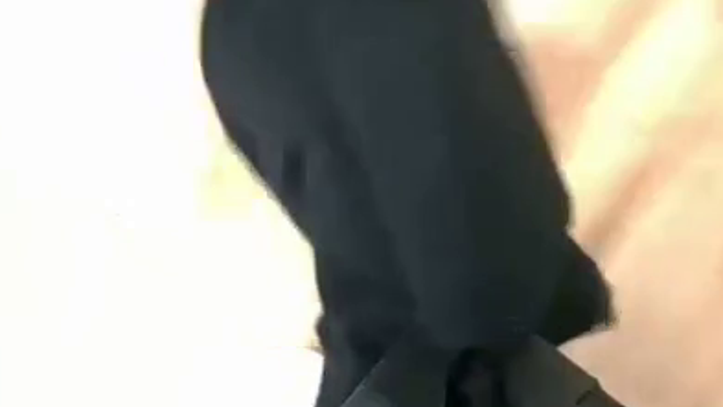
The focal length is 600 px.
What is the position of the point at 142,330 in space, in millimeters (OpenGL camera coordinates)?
(-83, -49, -230)

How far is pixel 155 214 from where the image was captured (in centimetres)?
22.0

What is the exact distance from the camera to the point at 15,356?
0.228 m

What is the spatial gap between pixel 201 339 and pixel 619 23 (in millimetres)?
201

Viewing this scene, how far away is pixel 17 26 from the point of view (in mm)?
203

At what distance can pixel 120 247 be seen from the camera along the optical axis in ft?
0.728

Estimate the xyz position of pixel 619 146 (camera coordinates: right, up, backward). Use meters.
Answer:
(0.102, 0.022, -0.230)

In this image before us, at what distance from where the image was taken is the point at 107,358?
231 millimetres

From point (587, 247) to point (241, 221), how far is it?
13.9 cm

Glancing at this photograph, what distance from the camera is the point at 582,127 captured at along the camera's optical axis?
0.228 metres

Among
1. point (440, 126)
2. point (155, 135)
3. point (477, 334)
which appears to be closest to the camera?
point (477, 334)

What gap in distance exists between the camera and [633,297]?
0.809ft

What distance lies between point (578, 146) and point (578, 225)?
1.28 inches

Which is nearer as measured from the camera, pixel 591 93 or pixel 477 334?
pixel 477 334

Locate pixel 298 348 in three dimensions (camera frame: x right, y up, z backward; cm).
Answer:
(-2.5, -5.8, -23.7)

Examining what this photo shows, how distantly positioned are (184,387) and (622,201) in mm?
191

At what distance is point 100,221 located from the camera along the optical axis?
219 millimetres

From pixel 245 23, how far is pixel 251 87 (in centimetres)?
2.0

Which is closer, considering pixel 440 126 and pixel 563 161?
pixel 440 126

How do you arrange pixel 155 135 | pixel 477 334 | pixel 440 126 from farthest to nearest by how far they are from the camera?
1. pixel 155 135
2. pixel 440 126
3. pixel 477 334

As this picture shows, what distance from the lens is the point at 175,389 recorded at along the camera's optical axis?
236 mm

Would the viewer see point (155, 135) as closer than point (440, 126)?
No

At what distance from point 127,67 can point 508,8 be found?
135 mm
